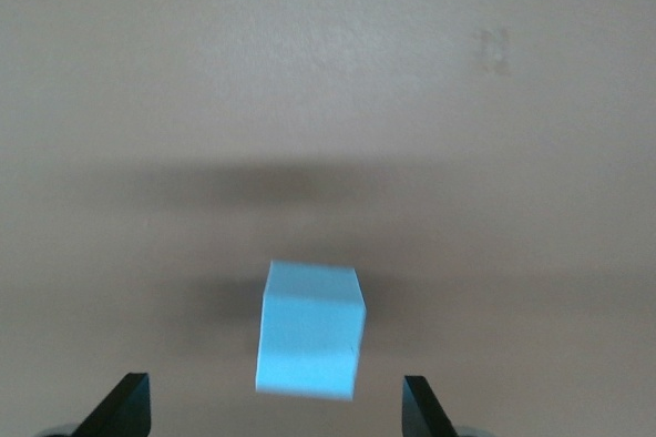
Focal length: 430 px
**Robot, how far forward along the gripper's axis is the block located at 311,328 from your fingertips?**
Around 7.2 centimetres.

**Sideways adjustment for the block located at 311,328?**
Right 1.4 centimetres.

